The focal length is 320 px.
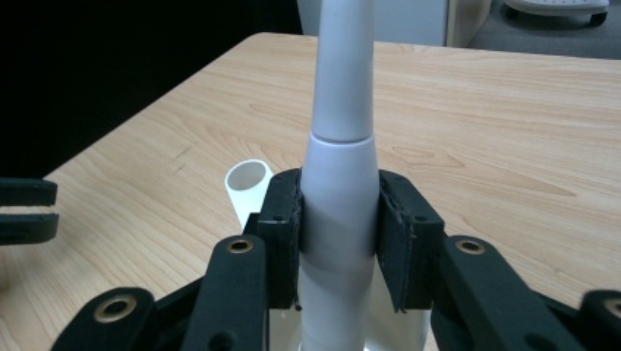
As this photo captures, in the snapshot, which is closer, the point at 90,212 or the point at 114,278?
the point at 114,278

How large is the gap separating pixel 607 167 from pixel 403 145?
0.142 m

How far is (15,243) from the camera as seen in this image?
230 mm

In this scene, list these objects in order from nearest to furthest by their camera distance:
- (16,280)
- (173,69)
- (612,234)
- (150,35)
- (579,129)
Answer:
(612,234), (579,129), (16,280), (150,35), (173,69)

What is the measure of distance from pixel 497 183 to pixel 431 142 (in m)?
0.065

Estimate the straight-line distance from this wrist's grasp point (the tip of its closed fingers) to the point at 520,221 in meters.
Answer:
0.165

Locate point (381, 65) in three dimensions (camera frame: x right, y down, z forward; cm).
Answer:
(8.9, -13.6, 39.3)

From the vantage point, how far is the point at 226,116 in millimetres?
387

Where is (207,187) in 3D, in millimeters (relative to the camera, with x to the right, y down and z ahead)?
(-98, 12, 304)

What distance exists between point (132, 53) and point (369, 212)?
46.96 inches

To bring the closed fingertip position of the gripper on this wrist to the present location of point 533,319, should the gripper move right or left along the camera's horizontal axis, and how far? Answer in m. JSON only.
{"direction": "right", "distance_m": 0.027}

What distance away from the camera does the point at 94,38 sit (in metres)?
0.945

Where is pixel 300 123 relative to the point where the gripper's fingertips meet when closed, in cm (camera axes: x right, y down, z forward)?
(-1.8, -6.2, 23.1)

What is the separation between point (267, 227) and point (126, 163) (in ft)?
1.170

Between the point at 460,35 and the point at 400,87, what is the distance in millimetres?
1264

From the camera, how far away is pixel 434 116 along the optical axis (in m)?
0.304

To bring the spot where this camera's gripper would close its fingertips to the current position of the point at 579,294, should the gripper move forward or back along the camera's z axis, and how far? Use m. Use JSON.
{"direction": "forward", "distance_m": 0.061}

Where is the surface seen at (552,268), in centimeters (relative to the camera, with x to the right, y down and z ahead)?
(14.3, 5.5, 18.6)

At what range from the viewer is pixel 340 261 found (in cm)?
8.9

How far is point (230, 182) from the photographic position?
0.148 m

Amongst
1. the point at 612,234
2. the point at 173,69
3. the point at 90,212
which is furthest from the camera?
the point at 173,69

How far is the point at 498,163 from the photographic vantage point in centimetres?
24.8

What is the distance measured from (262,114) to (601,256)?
0.316m

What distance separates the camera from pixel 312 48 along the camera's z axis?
46.6 cm

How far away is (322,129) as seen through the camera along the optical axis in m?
0.079

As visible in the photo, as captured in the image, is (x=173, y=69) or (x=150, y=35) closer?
(x=150, y=35)
